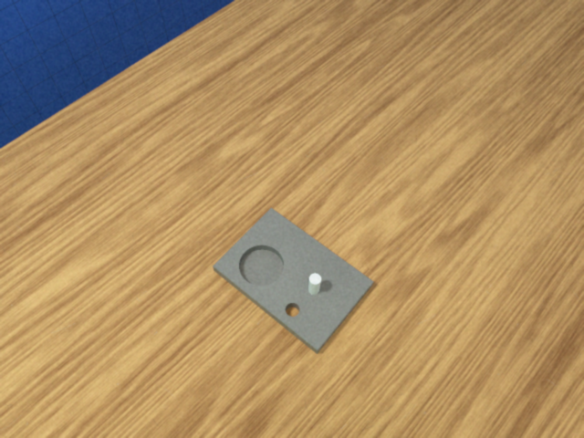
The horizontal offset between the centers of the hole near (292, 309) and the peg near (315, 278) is 2.3 cm.
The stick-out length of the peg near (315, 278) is 1.9 cm.
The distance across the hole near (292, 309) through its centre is 1.1 cm.
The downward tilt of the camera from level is 59 deg.
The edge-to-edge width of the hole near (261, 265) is 3.5 cm.
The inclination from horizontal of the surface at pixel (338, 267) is 0 deg.
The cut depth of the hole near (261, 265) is 0.8 cm.
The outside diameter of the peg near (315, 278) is 0.9 cm.
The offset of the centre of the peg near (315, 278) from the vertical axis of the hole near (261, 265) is 4.5 cm.
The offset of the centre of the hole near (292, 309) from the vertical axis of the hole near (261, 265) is 4.4 cm.
